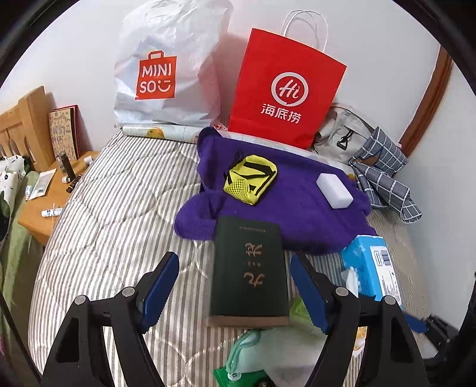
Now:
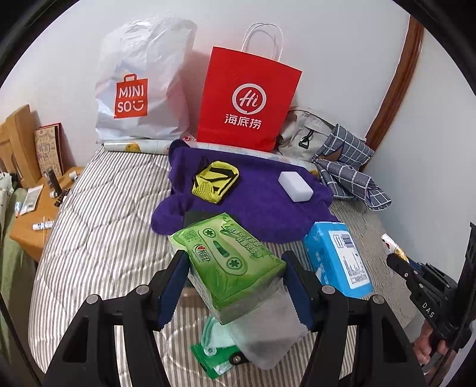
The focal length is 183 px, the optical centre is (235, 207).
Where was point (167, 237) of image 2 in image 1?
[193, 242]
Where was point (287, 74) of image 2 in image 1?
[331, 67]
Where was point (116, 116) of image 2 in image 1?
[138, 97]
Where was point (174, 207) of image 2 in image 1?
[204, 208]
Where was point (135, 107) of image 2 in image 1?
[161, 88]
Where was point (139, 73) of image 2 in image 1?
[167, 51]
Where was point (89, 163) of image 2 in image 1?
[104, 148]
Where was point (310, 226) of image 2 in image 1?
[351, 239]
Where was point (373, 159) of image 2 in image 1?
[406, 167]
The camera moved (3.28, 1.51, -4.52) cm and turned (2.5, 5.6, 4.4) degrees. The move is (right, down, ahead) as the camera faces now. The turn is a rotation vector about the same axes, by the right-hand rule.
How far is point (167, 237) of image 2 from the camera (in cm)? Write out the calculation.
Same point in image 1: (193, 242)
Lens distortion: small
Corrected for the turn = (193, 242) rotated by (-2.5, -5.6, -4.4) degrees = (176, 255)
Disparity in y = 255 − 237 = 18 px
Pixels from centre = 255 − 207 = 48 px
Depth = (focal length × move down − pixels from centre × move ahead) / disparity = (183 × 1.51 − 48 × (-4.52)) / 18 = (276.33 − (-216.96)) / 18 = 493.29 / 18 = 27.4 cm
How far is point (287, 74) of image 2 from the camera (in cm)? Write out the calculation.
Same point in image 1: (331, 67)
Lens distortion: too large to triangulate
Estimated depth ≈ 35.1 cm
